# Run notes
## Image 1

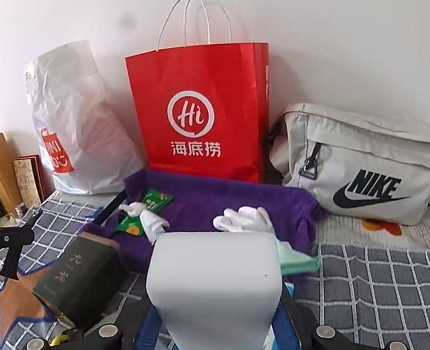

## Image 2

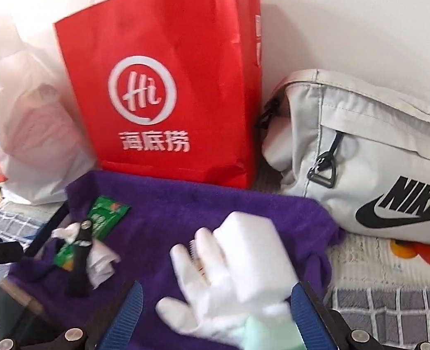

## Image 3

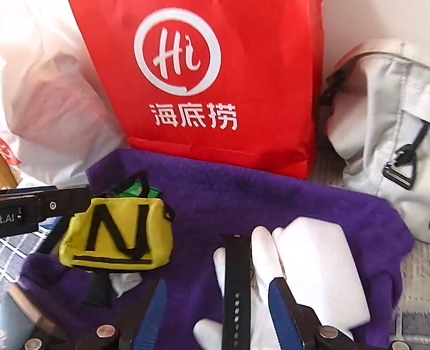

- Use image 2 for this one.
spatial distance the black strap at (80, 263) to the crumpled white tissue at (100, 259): 28 mm
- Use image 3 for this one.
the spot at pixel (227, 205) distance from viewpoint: 262 mm
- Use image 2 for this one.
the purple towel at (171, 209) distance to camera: 323 mm
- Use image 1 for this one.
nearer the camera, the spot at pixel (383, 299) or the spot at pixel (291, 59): the spot at pixel (383, 299)
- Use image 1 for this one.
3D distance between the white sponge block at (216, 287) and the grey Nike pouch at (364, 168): 370 mm
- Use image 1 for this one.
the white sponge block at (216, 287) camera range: 81 mm
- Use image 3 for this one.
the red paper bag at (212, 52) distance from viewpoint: 192 mm
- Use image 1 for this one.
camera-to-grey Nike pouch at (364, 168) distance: 358 mm
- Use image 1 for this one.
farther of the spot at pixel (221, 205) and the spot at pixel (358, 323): the spot at pixel (221, 205)
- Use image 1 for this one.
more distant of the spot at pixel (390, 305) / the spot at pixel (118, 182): the spot at pixel (118, 182)
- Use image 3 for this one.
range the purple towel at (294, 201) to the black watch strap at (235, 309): 117 mm
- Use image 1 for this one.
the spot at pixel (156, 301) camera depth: 85 mm
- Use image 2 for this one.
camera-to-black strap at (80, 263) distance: 245 mm
